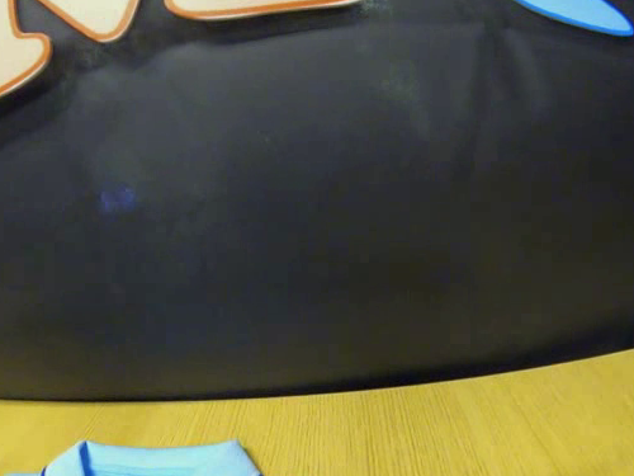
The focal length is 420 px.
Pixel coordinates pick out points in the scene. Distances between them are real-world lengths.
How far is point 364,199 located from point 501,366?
225 mm

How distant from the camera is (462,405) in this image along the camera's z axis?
0.993ft

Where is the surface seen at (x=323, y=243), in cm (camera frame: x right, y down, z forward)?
(0.5, 0.4, 29.7)

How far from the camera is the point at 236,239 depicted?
0.950 ft

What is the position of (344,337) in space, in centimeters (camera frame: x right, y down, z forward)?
(2.4, 9.0, 32.2)

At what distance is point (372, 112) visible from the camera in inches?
10.87

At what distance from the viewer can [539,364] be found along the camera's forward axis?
353 mm

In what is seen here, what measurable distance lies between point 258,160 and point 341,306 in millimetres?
139

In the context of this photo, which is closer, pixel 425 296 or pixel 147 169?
pixel 147 169

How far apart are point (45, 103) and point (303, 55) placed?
0.191 m

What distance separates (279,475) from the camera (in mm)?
238

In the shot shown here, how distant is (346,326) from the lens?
319 millimetres

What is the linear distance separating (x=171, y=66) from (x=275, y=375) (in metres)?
0.291

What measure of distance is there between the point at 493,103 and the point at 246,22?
18.9cm

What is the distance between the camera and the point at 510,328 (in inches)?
13.18

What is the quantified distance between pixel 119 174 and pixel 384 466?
30.3cm

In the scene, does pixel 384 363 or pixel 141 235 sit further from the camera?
pixel 384 363

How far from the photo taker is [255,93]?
265 millimetres

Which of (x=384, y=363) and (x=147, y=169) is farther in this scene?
(x=384, y=363)

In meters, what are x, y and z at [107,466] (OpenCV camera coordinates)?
(-0.154, 0.192, 0.230)

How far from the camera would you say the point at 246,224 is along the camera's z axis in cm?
28.8
